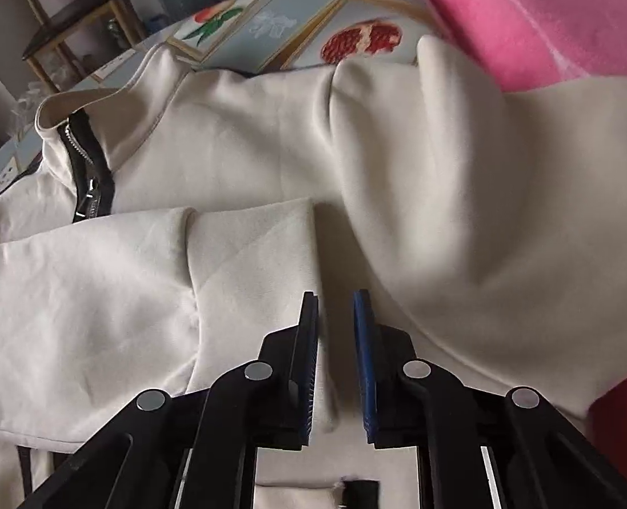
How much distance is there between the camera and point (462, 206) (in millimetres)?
130

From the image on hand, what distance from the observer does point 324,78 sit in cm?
18.6

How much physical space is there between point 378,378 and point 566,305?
3.72 inches

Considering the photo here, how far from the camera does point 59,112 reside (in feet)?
0.674

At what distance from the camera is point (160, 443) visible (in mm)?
61

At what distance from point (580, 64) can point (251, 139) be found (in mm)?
243

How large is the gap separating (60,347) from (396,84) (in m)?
0.243

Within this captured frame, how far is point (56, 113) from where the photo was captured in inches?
8.03

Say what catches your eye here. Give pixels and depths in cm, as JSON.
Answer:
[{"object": "jacket", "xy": [269, 162], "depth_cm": 18.0}, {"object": "pink fleece blanket", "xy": [583, 13], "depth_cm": 18.5}]

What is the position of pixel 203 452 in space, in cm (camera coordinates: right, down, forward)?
(-2.1, 3.7, 5.6)

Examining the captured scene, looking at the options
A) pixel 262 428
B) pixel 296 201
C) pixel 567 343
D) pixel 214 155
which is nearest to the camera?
pixel 262 428

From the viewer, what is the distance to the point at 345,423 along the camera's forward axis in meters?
0.127

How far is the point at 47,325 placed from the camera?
0.170 m

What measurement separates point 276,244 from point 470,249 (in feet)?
0.258

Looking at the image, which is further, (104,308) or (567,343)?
(104,308)

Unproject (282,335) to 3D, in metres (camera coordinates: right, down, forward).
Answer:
(-0.009, 0.023, 0.098)

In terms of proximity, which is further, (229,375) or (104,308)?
(104,308)

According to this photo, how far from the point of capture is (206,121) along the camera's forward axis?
0.200 meters
